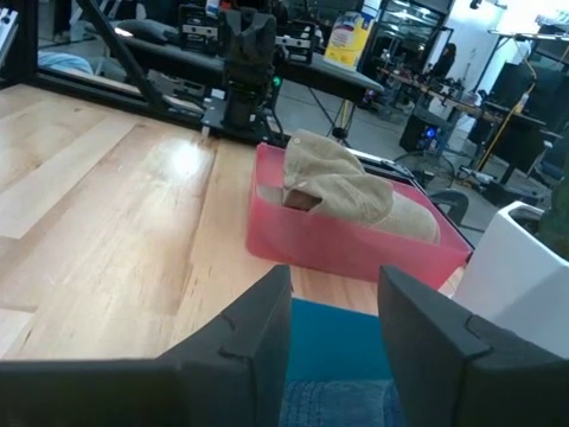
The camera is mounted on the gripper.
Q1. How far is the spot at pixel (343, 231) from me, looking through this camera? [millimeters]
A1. 401

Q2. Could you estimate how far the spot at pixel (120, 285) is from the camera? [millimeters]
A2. 323

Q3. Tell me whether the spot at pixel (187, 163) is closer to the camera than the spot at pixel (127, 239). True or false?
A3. False

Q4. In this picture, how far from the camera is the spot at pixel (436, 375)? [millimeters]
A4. 70

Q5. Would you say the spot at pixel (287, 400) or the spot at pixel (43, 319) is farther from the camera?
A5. spot at pixel (43, 319)

